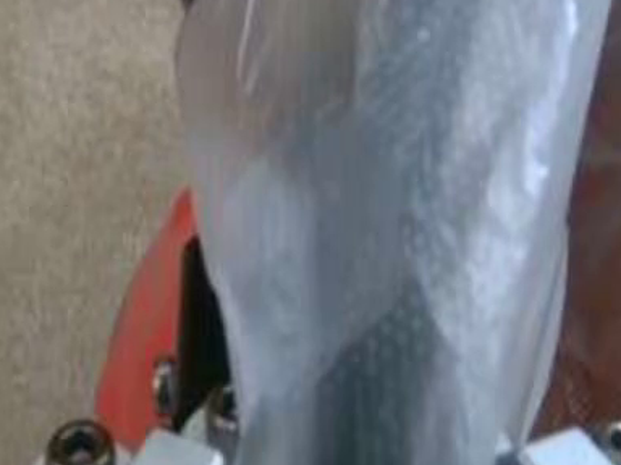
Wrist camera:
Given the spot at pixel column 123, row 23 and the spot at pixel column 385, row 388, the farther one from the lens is the spot at pixel column 123, row 23.
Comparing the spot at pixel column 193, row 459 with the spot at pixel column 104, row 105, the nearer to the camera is the spot at pixel column 193, row 459.
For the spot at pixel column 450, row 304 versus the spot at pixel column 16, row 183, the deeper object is the spot at pixel column 16, row 183.
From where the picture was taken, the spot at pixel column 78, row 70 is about 51.7 cm away.
